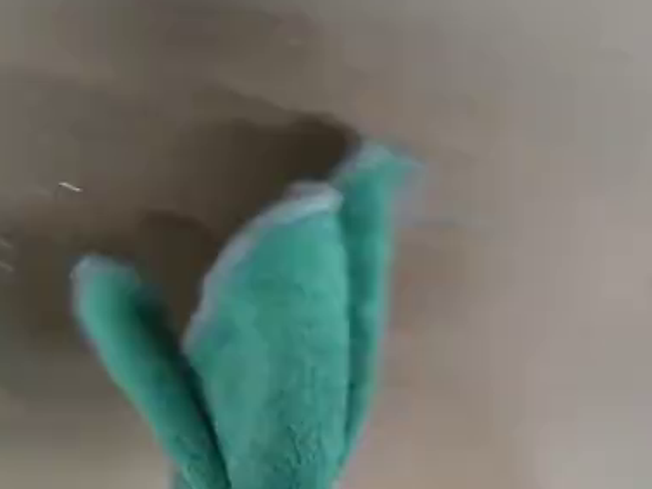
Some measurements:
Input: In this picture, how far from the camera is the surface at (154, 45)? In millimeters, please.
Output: approximately 208 mm
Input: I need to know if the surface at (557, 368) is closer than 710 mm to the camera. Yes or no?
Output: yes
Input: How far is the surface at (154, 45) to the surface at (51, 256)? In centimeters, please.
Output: approximately 8.6 cm
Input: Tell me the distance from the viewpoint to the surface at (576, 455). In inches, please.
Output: approximately 13.4 in
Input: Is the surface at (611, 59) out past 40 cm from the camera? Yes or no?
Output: no
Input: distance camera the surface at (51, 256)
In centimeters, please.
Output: approximately 24.0 cm
